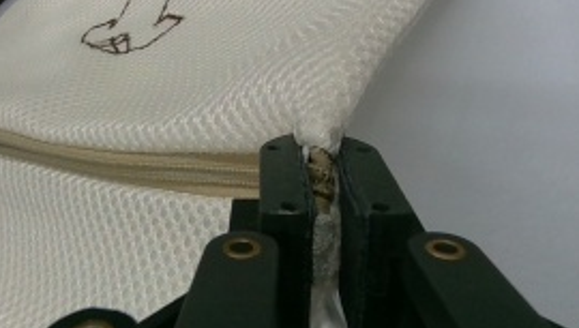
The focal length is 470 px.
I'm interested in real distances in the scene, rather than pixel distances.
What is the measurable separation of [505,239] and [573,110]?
5.4cm

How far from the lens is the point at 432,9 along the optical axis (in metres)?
0.201

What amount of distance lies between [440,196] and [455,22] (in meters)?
0.082

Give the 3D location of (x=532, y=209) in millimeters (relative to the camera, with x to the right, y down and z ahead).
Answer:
(74, 14, 144)

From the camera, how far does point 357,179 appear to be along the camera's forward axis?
3.48 inches

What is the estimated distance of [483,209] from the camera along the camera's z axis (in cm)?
14.8

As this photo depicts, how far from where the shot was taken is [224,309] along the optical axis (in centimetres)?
5.8

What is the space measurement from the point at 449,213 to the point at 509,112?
4.5cm

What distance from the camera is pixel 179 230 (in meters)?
0.145

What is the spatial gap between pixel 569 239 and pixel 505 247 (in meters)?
0.018

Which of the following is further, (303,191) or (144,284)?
(144,284)

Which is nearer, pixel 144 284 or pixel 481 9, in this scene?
pixel 144 284

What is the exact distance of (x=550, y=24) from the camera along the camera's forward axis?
18.1 centimetres

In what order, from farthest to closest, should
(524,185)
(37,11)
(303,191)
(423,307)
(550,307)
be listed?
(37,11), (524,185), (550,307), (303,191), (423,307)

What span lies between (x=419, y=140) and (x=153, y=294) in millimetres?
103

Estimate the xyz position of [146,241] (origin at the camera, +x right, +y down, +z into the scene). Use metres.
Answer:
(-0.047, 0.025, 0.153)

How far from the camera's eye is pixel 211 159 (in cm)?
15.3

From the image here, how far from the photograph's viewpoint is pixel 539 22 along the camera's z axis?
0.599 feet

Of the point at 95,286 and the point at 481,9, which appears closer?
the point at 95,286

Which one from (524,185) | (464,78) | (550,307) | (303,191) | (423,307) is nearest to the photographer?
(423,307)

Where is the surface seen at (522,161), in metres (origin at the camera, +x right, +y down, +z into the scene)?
(0.075, -0.001, 0.153)

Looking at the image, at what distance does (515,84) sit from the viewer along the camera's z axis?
17.0 cm

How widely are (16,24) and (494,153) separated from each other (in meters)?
0.300
